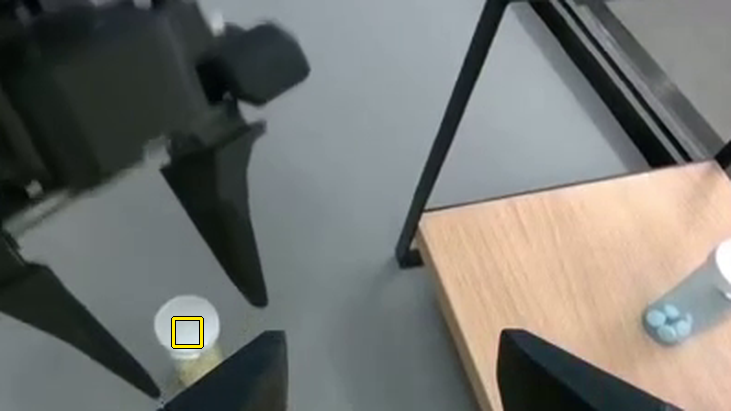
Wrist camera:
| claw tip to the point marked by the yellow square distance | 16.7 cm |
